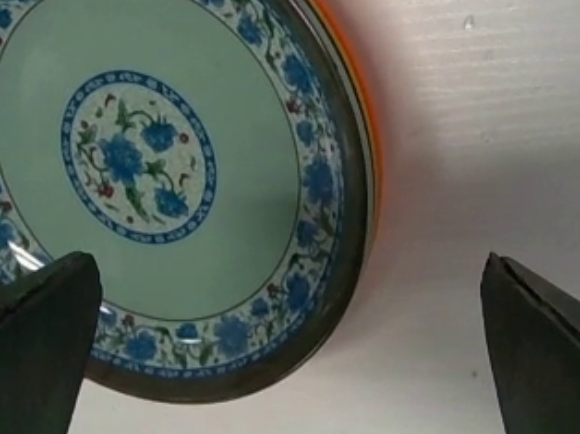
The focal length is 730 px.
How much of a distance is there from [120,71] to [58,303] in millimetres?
95

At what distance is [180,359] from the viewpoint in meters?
0.229

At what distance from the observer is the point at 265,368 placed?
0.690 feet

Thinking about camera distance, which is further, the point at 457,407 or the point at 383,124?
the point at 457,407

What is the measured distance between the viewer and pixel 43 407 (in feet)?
0.406

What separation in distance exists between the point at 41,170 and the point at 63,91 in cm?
2.9

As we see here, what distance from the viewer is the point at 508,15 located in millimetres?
175

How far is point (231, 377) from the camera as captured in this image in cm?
21.8

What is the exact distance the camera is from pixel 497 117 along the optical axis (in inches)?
7.30

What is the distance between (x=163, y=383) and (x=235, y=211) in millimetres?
62

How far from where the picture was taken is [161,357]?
0.232 meters

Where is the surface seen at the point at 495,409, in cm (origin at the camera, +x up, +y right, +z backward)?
(-5.8, 6.3, -22.0)

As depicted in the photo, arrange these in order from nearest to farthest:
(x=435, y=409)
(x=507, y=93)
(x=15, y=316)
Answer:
1. (x=15, y=316)
2. (x=507, y=93)
3. (x=435, y=409)

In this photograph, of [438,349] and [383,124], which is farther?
[438,349]

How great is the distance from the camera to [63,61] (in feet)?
0.698

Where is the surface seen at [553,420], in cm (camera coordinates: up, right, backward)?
(-3.0, 3.9, -10.6)

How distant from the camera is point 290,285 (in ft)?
0.673

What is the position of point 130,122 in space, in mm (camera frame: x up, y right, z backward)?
(28, -46, -212)

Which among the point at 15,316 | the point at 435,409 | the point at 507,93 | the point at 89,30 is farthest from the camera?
the point at 435,409

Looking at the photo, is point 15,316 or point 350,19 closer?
point 15,316

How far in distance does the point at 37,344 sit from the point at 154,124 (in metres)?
0.100

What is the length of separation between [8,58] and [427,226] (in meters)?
0.135

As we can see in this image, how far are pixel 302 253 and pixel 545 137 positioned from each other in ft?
0.235
